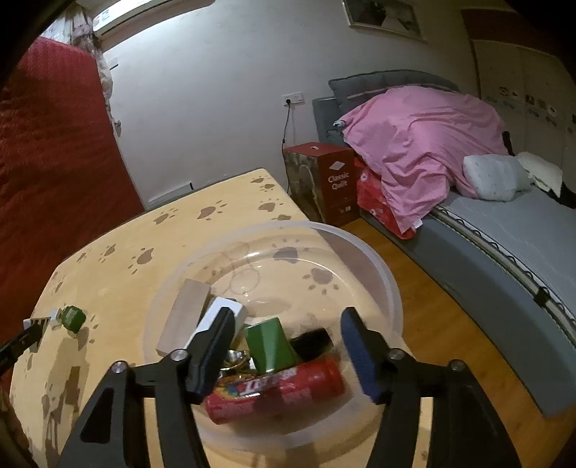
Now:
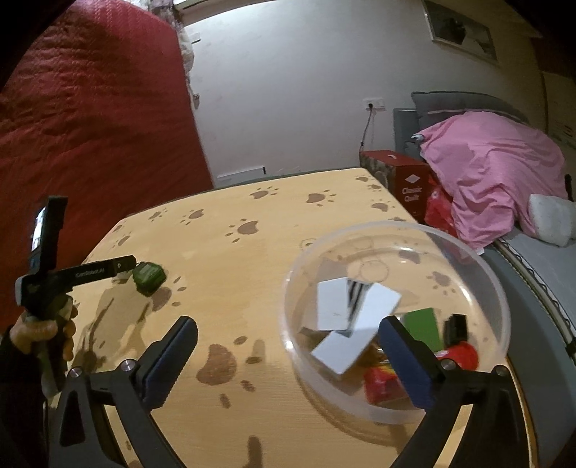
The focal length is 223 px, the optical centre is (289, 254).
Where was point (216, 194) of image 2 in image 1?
[128, 226]
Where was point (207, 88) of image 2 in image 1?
[128, 113]
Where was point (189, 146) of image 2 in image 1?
[115, 176]
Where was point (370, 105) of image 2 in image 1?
[287, 101]
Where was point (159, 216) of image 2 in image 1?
[84, 256]
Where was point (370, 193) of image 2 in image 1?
[261, 194]
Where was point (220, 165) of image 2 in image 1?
[150, 187]
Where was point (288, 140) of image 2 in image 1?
[210, 151]
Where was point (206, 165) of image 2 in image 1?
[135, 191]
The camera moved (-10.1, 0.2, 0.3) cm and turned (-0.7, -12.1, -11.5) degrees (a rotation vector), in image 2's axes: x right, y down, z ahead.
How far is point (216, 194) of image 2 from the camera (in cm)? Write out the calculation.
In image 1: (128, 226)
Lens distortion: too large to triangulate
Depth ≈ 52.6 cm
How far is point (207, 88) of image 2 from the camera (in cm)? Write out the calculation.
In image 1: (128, 113)
Lens distortion: too large to triangulate
Depth ≈ 126.8 cm
